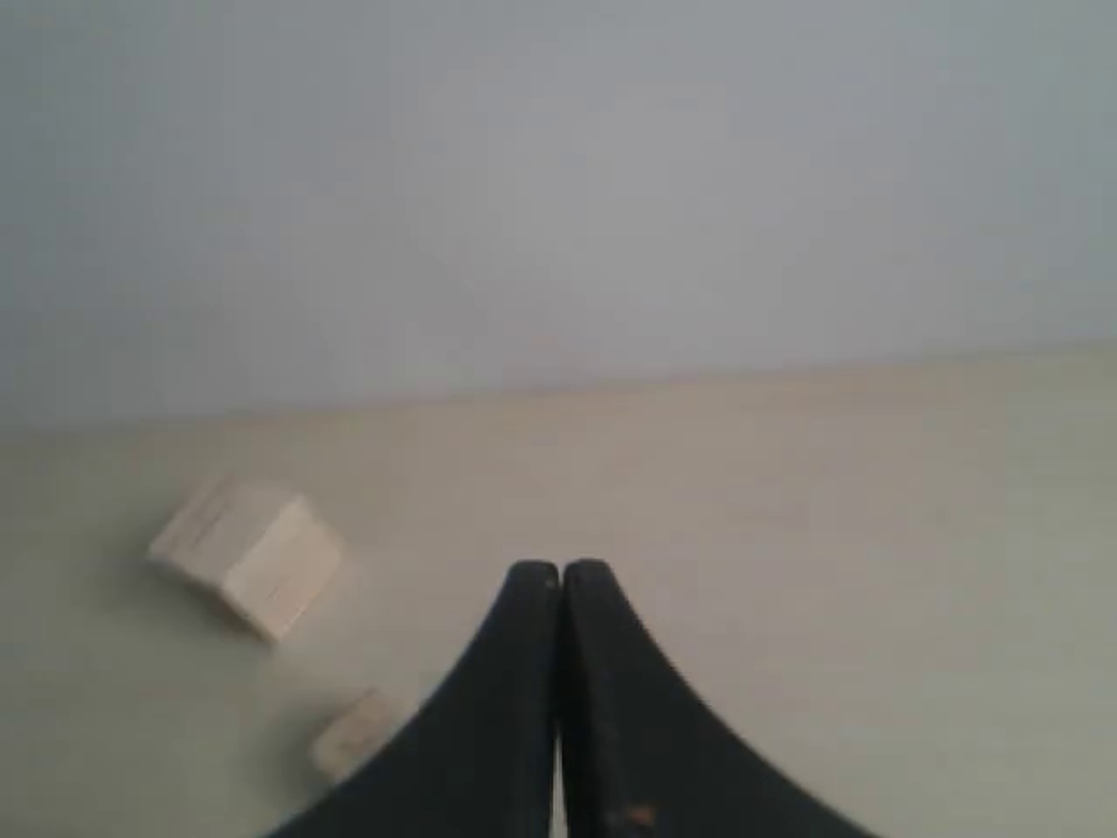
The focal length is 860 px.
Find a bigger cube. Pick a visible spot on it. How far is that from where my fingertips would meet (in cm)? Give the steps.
Where the fingertips would meet: at (552, 613), depth ≈ 12.0 cm
Bigger cube: at (250, 556), depth ≈ 54.3 cm
Forward = object depth − fingertip depth = 54.3 − 12.0 = 42.3 cm
Right of the fingertips ≈ -19.1 cm
Down from the fingertips ≈ 7.6 cm
Straight-line distance = √(forward² + right² + down²) = √(42.3² + (-19.1)² + 7.6²) = 47.0 cm
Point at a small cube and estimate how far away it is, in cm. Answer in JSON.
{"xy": [353, 735], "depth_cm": 47.5}
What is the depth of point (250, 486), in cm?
58.0
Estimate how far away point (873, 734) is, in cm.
45.4
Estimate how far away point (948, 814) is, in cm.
42.0
